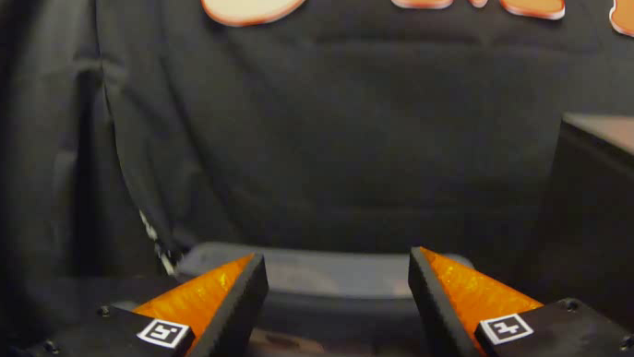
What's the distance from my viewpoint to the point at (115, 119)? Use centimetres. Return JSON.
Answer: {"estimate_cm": 61.9}
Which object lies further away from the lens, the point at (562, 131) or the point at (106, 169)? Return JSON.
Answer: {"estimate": "point at (106, 169)"}
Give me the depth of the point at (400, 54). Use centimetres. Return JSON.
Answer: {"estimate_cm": 50.9}
